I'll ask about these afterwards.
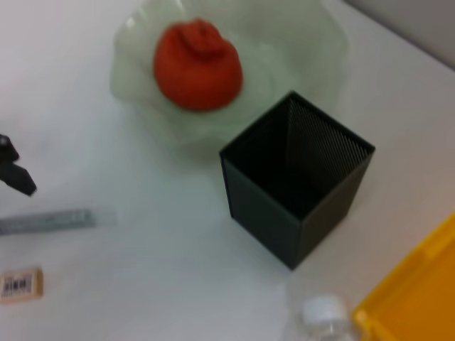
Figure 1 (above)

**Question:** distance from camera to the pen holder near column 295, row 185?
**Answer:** 37.6 cm

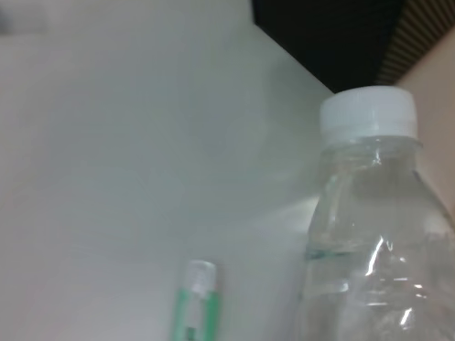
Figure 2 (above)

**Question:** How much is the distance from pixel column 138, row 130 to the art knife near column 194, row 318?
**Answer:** 8.9 cm

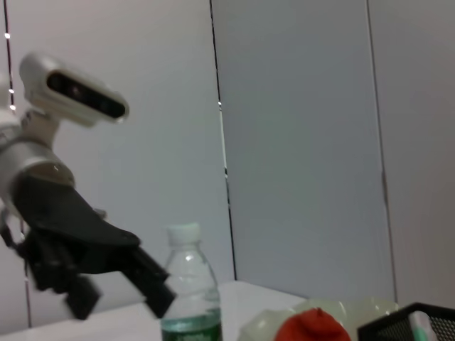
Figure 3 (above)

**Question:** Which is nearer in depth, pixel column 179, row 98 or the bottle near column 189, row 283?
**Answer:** the bottle near column 189, row 283

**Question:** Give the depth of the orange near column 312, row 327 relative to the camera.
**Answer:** 43.6 cm

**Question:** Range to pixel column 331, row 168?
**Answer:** 68.5 cm

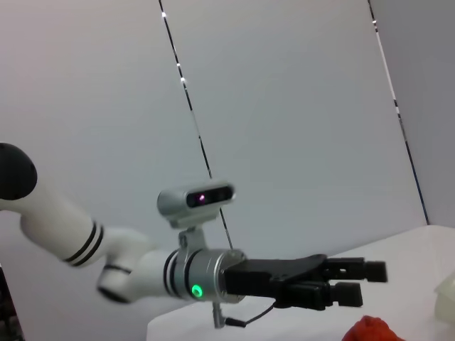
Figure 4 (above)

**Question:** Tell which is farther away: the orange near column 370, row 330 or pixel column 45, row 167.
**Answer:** pixel column 45, row 167

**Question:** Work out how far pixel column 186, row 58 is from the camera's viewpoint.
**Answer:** 82.6 cm

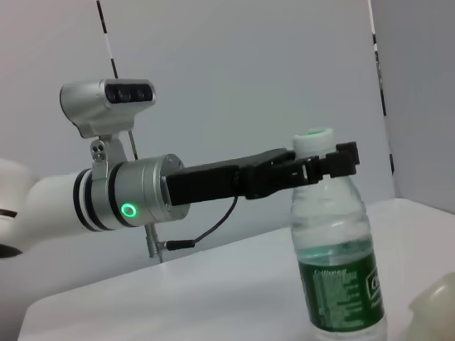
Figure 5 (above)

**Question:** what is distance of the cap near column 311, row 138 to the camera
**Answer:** 38.0 cm

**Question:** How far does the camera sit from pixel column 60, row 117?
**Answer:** 71.0 cm

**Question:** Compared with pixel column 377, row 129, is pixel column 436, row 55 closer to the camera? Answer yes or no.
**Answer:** yes

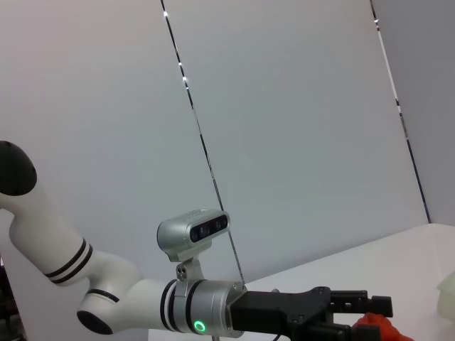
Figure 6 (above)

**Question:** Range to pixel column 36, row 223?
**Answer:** 48.1 cm

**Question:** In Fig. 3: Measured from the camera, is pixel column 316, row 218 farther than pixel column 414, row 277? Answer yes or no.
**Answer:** yes

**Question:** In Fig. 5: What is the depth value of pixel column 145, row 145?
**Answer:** 74.3 cm

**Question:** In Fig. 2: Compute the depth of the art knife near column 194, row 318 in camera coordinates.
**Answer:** 22.1 cm

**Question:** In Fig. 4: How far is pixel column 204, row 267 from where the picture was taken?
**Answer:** 47.0 cm

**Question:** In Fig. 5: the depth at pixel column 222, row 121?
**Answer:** 75.9 cm

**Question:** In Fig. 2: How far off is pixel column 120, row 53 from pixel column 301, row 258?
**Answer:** 12.9 cm

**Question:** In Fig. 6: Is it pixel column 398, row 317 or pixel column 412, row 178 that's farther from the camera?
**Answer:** pixel column 412, row 178

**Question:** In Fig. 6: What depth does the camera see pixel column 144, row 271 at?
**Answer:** 82.3 cm

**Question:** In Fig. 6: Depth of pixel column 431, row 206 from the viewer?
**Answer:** 87.1 cm

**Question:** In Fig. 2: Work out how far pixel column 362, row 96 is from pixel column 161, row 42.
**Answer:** 11.9 cm

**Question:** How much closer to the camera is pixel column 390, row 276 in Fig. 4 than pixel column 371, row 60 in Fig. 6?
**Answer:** 19.3 cm

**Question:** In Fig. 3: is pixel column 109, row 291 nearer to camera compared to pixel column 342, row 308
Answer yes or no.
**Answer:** no

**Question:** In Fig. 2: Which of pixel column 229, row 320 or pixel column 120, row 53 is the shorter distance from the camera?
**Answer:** pixel column 229, row 320

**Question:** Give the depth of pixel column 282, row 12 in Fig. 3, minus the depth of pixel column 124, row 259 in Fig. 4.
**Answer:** 22.1 cm

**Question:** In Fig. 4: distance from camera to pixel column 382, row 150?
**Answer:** 87.7 cm

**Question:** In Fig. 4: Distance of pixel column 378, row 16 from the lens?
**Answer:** 85.4 cm

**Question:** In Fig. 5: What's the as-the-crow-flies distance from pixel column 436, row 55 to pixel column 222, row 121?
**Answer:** 30.9 cm

